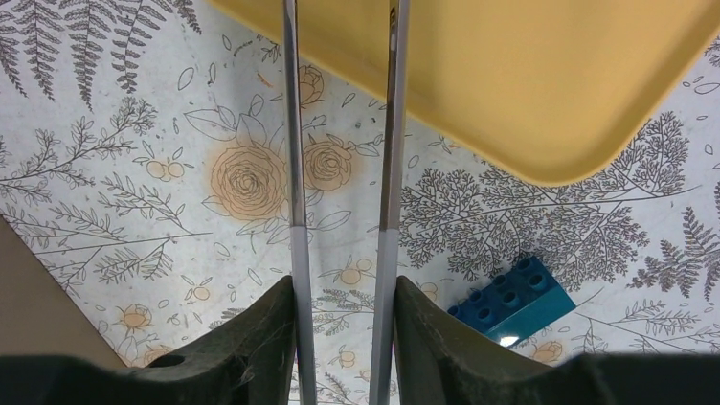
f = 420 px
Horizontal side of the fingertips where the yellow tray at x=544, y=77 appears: right
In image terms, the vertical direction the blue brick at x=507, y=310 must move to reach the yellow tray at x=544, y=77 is up.
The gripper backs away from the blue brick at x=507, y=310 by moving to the left.
